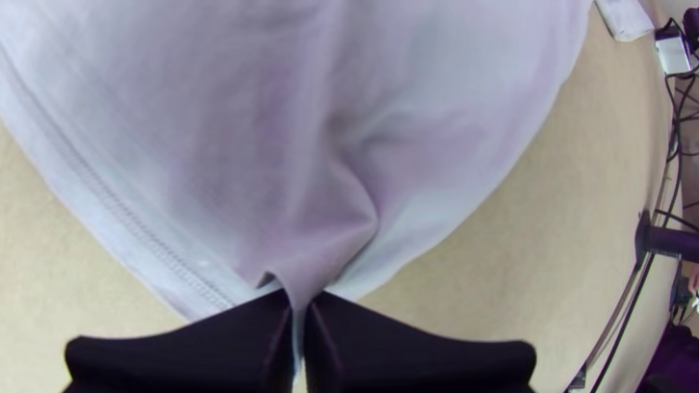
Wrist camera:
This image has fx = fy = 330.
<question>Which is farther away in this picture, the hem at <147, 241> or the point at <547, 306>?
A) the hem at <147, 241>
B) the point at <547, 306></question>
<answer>B)</answer>
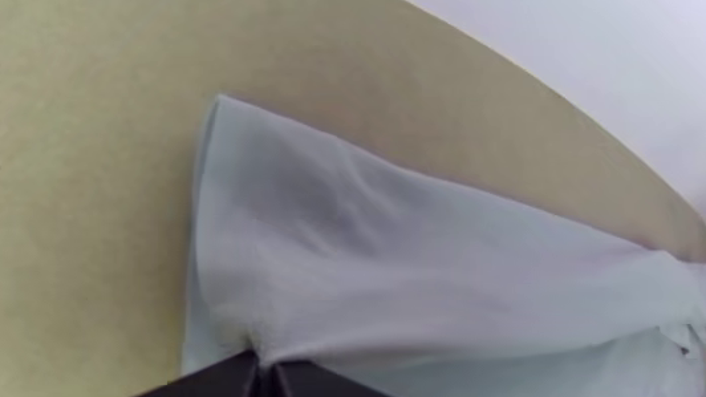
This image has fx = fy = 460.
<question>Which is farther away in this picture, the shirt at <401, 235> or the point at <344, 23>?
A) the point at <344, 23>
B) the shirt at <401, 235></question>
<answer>A)</answer>
